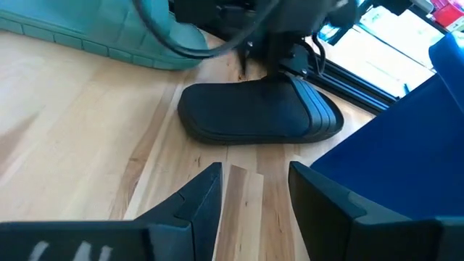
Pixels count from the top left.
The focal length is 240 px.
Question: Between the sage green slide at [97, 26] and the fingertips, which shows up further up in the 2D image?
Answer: In the 2D image, the sage green slide at [97, 26] appears further up.

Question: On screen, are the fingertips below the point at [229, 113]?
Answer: Yes.

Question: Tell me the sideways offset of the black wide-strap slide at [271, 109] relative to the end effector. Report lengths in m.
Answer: Around 0.042 meters right.

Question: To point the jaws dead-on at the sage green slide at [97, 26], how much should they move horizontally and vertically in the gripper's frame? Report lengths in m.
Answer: You'd move 0.177 meters left and 0.076 meters up.

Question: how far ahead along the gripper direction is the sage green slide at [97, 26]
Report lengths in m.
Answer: The sage green slide at [97, 26]: 0.214 meters.

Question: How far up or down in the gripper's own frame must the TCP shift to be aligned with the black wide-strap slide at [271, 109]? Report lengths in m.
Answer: Go 0.031 meters down.

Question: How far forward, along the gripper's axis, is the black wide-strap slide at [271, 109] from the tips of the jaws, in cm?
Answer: 22.3 centimeters or so.

